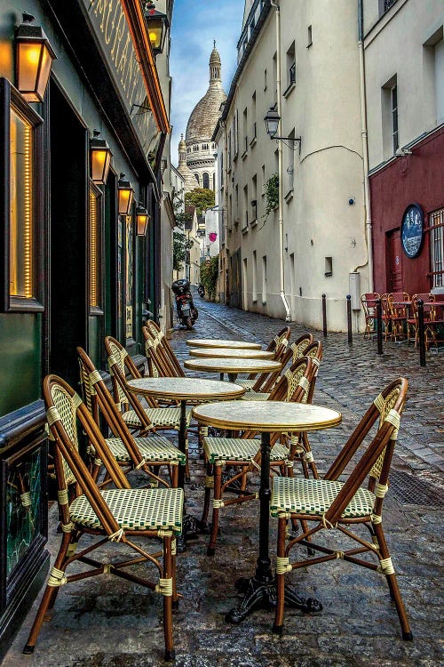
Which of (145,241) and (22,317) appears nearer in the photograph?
(22,317)

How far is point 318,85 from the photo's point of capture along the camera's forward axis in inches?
709

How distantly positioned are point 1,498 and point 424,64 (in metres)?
14.1

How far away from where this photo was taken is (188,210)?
75.6 metres

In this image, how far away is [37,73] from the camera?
289 centimetres

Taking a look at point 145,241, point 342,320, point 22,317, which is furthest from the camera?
point 342,320

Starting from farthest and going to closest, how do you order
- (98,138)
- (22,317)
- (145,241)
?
(145,241), (98,138), (22,317)

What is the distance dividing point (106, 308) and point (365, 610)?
13.9 ft

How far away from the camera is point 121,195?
22.9ft

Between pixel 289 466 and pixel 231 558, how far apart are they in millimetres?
614

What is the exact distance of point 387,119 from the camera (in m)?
16.7

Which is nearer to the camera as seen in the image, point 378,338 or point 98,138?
point 98,138

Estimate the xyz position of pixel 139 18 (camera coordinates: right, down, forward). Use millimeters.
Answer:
(-812, -3110, 6695)

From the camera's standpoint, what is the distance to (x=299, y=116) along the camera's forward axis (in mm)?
19469

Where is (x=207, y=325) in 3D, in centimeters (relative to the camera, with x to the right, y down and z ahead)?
(-45, -26, 2080)

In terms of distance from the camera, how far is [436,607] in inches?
112

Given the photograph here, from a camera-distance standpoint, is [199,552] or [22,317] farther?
[199,552]

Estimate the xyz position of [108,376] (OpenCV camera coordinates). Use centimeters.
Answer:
(-96, 36, 574)

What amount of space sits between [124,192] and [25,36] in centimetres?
416

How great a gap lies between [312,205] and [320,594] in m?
16.0

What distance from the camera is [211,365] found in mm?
4805

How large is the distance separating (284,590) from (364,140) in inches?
647

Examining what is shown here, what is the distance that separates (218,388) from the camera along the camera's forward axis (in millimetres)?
3941
